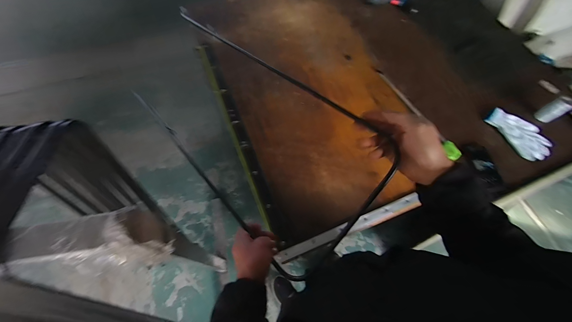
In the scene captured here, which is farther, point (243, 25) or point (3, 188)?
point (243, 25)

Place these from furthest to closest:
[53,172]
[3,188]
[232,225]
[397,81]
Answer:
[232,225]
[397,81]
[53,172]
[3,188]

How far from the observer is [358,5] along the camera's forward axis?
1.351m

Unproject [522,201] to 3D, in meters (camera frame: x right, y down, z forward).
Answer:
(1.459, 0.251, 1.577)

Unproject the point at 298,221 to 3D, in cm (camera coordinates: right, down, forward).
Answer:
(3.8, 19.2, 81.3)

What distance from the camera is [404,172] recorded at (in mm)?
459

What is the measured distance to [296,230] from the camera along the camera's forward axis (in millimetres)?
805

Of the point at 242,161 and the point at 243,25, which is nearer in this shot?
the point at 242,161

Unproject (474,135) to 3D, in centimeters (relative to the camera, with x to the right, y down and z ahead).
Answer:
(71.0, -9.7, 95.9)

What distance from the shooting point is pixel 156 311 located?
1309 millimetres

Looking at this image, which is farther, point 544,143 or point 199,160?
point 199,160

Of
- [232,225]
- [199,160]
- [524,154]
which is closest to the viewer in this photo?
[524,154]

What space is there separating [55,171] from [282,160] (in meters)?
0.629

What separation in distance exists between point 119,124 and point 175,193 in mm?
1028

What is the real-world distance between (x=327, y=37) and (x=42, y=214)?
163.4 centimetres

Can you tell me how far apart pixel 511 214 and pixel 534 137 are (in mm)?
937

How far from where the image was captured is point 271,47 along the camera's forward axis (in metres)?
1.086

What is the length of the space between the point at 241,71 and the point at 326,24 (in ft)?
1.567

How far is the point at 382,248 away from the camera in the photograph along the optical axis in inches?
59.08

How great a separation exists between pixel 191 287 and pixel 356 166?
1.116 metres

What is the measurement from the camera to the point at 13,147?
48.8 cm

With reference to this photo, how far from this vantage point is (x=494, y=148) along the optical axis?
0.943 meters

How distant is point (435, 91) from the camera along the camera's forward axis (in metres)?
1.039
